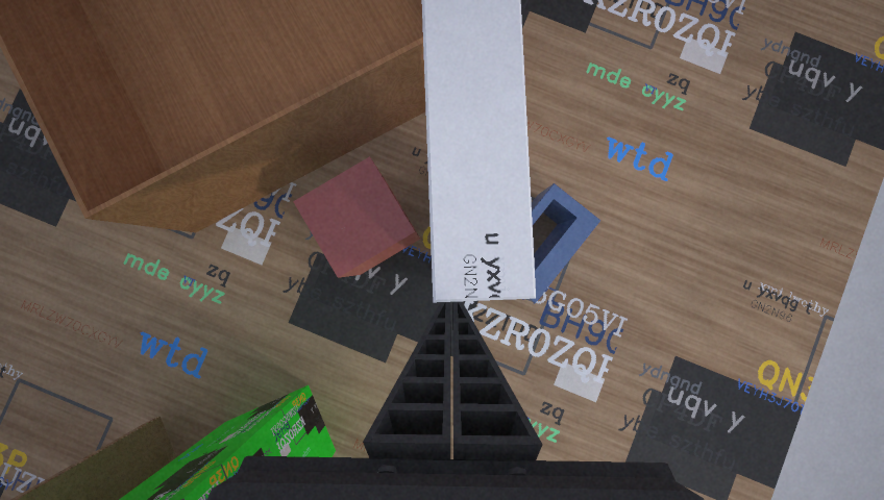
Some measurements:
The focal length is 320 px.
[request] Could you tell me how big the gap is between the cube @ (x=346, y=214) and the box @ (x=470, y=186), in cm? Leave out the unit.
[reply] 1.2
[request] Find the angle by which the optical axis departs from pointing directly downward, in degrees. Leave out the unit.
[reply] 3
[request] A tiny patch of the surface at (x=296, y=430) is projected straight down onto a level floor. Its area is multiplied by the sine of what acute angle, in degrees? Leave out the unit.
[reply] 0
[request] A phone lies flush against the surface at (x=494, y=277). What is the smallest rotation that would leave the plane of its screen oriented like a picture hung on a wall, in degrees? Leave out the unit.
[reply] 90
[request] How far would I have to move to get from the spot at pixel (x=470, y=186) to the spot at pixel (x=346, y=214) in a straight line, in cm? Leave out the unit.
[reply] 12.2
